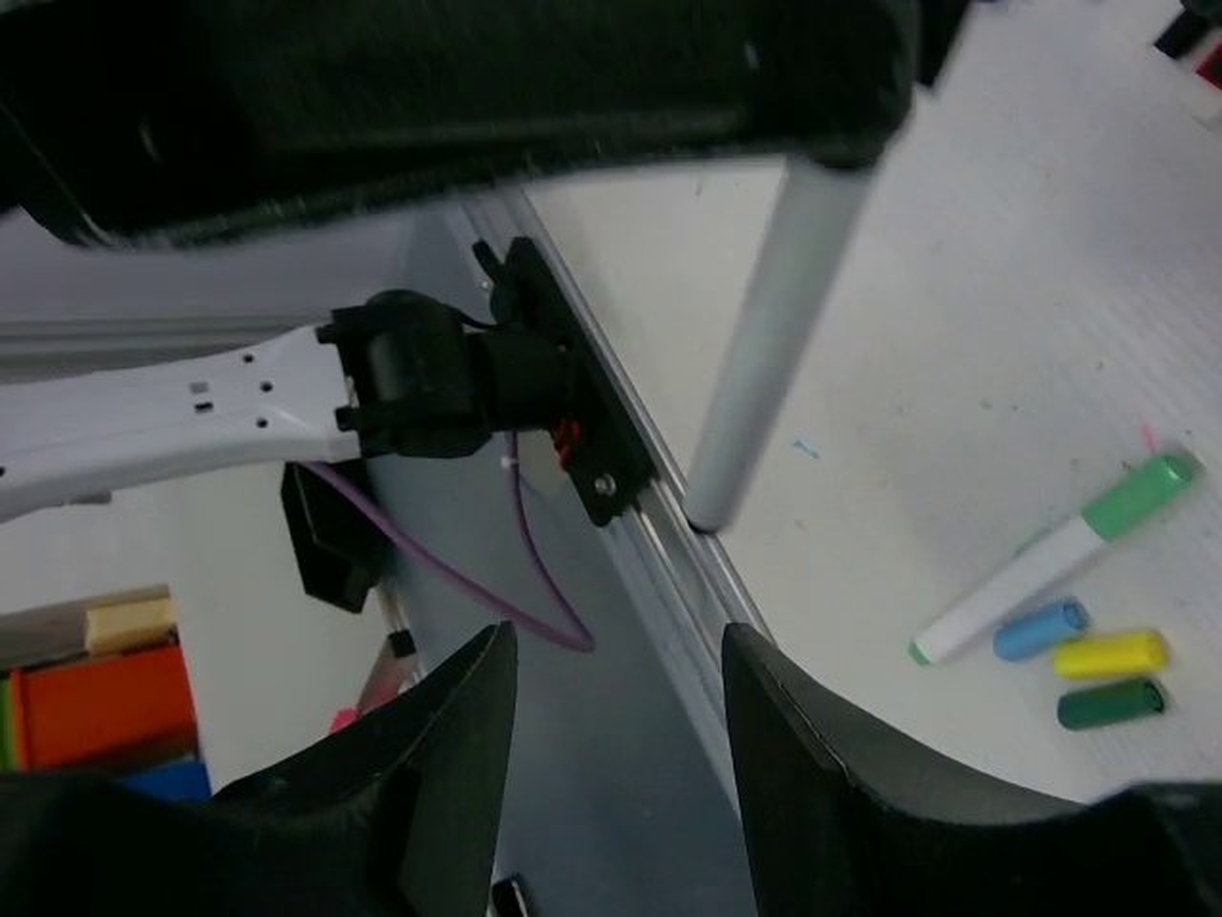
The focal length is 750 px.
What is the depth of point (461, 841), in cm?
9.8
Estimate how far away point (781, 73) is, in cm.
6.3
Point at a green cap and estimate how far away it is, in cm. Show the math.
Pixel: (1165, 476)
Opposite edges: (1093, 528), (1188, 461)
Span in the image = √((1188 - 1093)² + (528 - 461)²) = 116 px
Actual span ≈ 3.4 cm
Depth = focal length · actual span / span in the image = 750 · 3.4 / 116 = 22.0 cm
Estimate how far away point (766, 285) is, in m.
0.089
